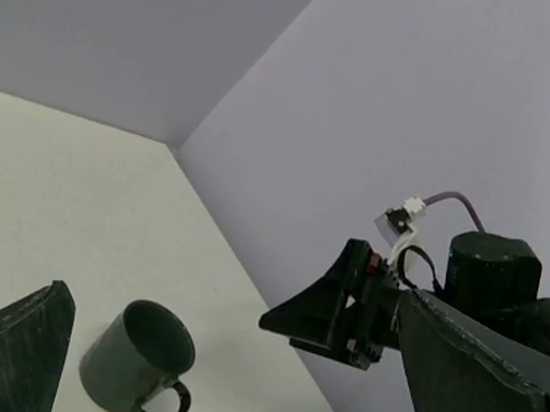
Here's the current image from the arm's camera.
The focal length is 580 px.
If you had to point to where the dark green-grey mug is, would you point right or left of centre?
left
From the wrist camera's view, if the gripper slides right, is it moving toward or away from the dark green-grey mug?
away from
